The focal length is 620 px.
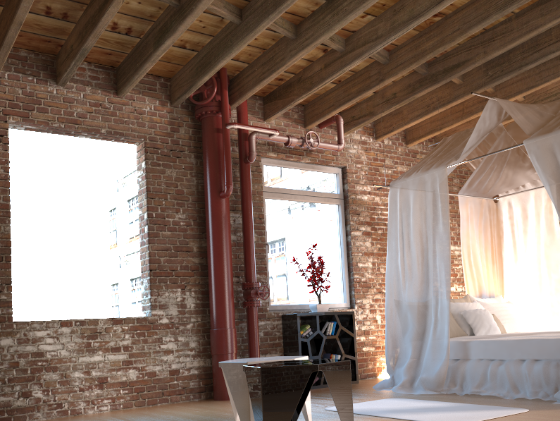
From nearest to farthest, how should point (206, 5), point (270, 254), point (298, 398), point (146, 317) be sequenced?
1. point (298, 398)
2. point (206, 5)
3. point (146, 317)
4. point (270, 254)

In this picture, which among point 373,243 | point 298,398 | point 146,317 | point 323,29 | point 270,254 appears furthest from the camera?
point 373,243

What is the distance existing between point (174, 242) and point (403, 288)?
2383 mm

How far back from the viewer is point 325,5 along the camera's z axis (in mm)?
5602

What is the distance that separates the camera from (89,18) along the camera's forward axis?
5.29 meters

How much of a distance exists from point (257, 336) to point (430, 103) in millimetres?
3498

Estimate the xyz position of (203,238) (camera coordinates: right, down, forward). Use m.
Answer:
(-0.82, 0.29, 6.62)

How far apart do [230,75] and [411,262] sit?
9.00 feet

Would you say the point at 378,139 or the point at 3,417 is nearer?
the point at 3,417

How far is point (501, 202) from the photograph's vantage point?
7.47m

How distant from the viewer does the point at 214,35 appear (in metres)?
5.98

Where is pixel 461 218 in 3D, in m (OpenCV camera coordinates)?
(2.07, 0.09, 7.12)

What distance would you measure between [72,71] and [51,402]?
117 inches

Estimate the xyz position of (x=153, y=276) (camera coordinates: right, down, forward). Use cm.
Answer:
(-127, 67, 621)

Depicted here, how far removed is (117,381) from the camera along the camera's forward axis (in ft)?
19.0

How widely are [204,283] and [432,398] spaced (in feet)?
8.55

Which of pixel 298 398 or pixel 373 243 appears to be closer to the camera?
pixel 298 398

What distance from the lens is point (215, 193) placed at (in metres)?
6.47

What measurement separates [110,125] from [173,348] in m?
2.30

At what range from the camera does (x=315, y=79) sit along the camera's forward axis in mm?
6606

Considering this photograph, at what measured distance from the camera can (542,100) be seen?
7.71 meters

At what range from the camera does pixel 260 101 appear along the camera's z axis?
7397 mm

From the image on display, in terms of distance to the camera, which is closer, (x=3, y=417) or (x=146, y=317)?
(x=3, y=417)
